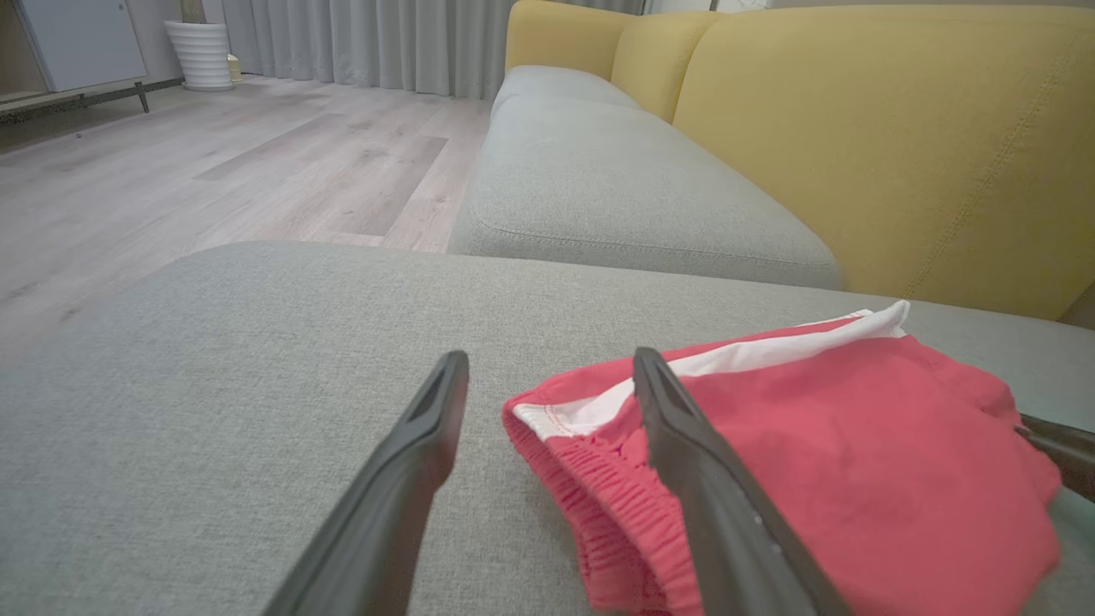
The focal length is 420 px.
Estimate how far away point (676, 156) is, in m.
0.810
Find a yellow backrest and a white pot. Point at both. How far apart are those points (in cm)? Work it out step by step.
Yellow backrest: pixel (898, 145), depth ~ 56.1 cm
White pot: pixel (202, 51), depth ~ 239.5 cm
Difference in the image plane ~ 291.4 cm
Depth difference = 239.5 - 56.1 = 183.4 cm
Straight-line distance = sqrt(difference in the image plane**2 + depth difference**2) = sqrt(291.4**2 + 183.4**2) = 344.3 cm
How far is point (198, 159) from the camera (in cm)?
151.5
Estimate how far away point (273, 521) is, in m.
0.161
